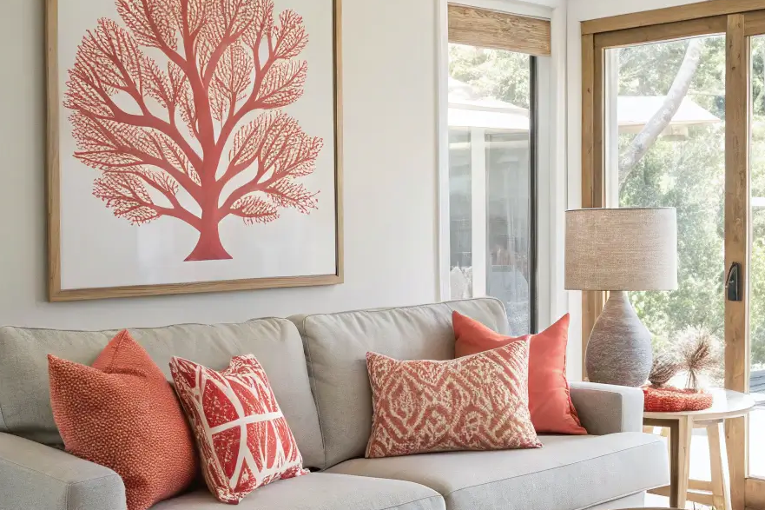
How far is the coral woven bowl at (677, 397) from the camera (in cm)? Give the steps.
Opposite edges: (643, 398), (712, 400)
True span ≈ 24.9 cm
Apparent span = √((712 − 643)² + (400 − 398)²) = 69 px
Focal length ≈ 1120 px
Distance = focal length × true span ÷ apparent span = 1120 × 24.9 ÷ 69 = 404.2 cm
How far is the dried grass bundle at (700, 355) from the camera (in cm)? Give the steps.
Opposite edges: (697, 328), (697, 390)
True span ≈ 24.2 cm
Apparent span = 390 − 328 = 62 px
Distance = focal length × true span ÷ apparent span = 1120 × 24.2 ÷ 62 = 437.2 cm
